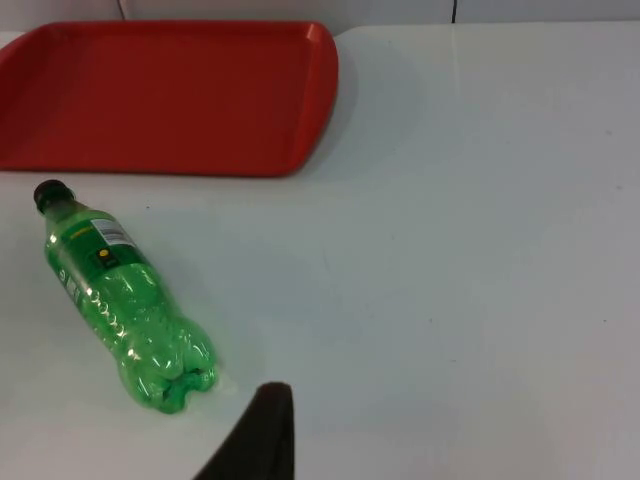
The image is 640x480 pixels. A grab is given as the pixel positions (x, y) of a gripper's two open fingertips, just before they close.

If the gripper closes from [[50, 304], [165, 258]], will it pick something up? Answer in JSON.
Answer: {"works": true}

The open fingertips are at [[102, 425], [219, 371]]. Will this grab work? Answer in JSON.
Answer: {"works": false, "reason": "slips"}

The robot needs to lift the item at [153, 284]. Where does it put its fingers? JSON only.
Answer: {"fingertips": [[56, 304], [154, 251]]}

